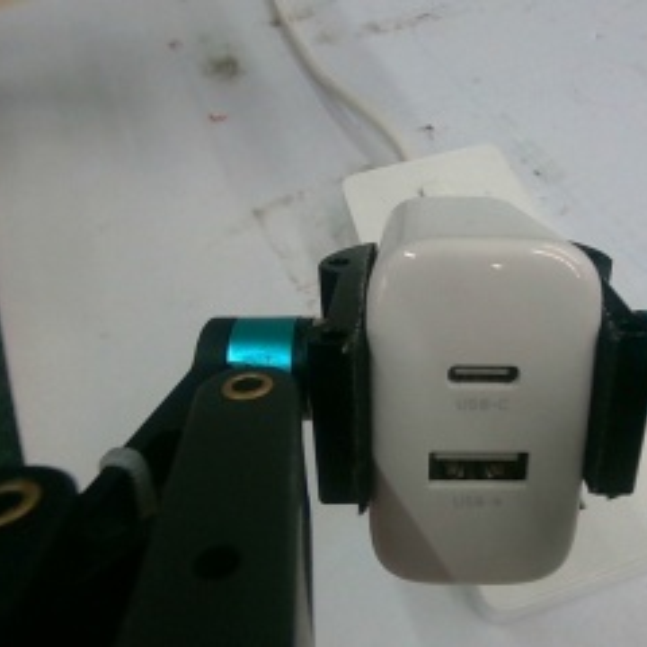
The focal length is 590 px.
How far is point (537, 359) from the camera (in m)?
0.088
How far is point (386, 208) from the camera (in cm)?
28.8
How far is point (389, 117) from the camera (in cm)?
37.3
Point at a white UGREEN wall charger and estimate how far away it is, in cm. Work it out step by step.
Position in the image: (486, 289)
Edges: (373, 389), (589, 389)
Apparent size = 589 - 373 = 216 px
Actual size: about 3.3 cm
Distance from the camera = focal length * actual size / apparent size = 590 * 3.3 / 216 = 9.0 cm
